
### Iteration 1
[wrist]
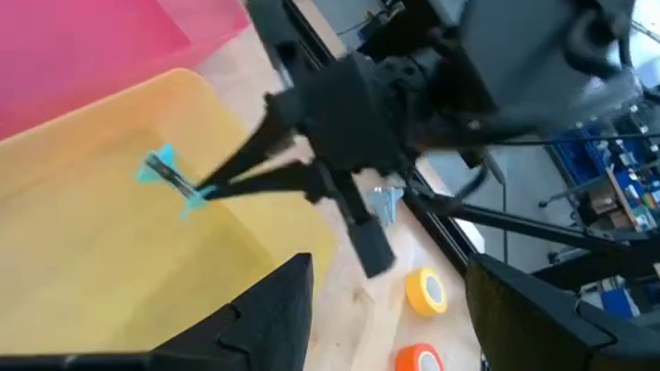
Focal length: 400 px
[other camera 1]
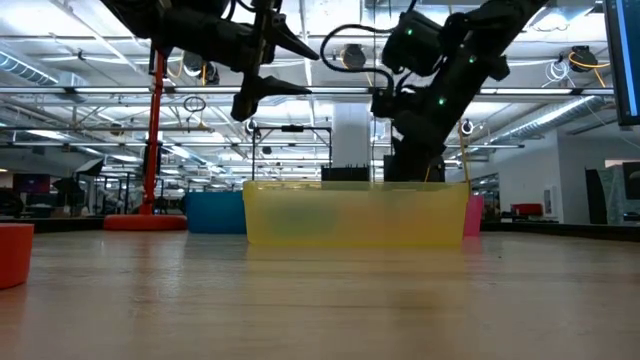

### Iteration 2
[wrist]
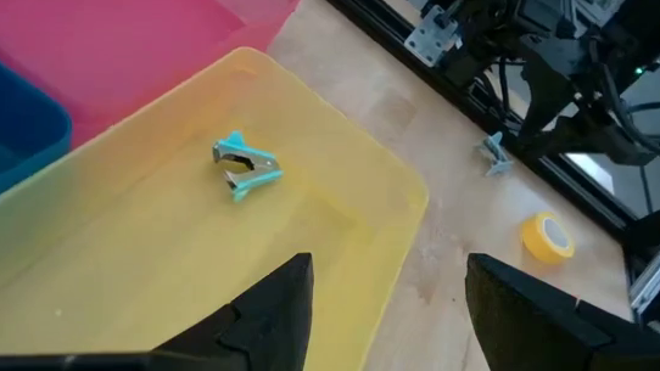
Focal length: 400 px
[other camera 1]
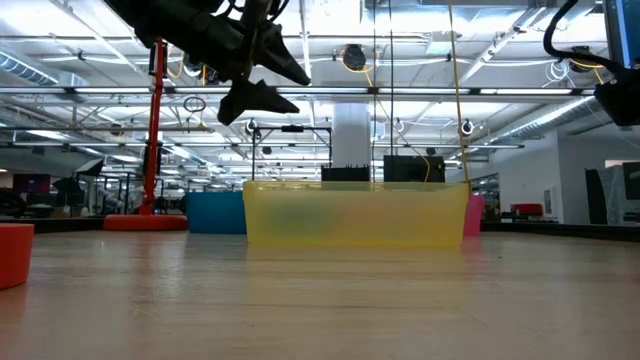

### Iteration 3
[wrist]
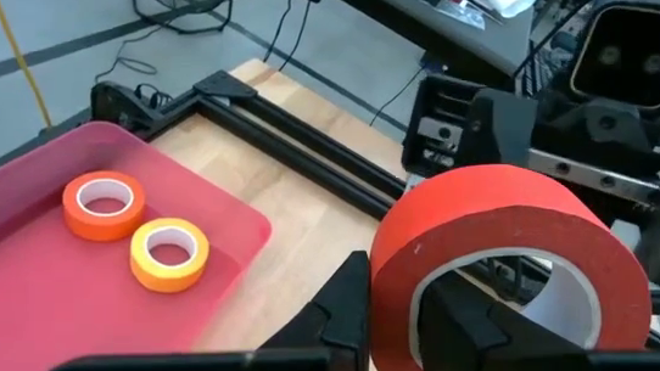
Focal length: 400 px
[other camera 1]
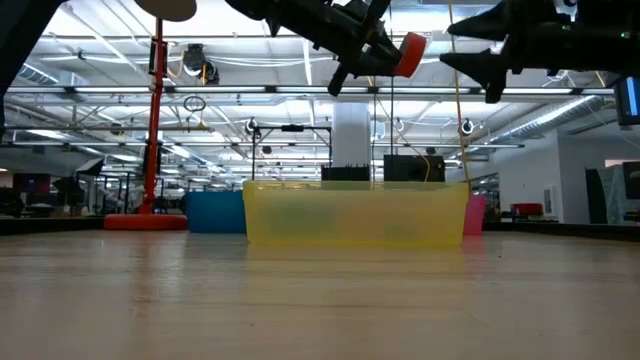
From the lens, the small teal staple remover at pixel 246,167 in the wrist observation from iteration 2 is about 32 cm away.
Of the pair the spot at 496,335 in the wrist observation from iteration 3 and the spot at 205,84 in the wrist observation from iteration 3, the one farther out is the spot at 205,84 in the wrist observation from iteration 3.
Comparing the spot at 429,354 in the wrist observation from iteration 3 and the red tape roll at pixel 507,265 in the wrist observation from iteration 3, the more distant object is the red tape roll at pixel 507,265 in the wrist observation from iteration 3.
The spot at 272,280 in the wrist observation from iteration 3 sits 38 cm from the camera.
